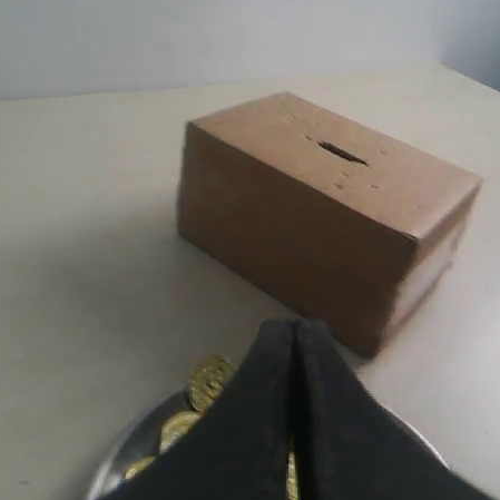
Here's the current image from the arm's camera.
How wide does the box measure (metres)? About 0.222 m.
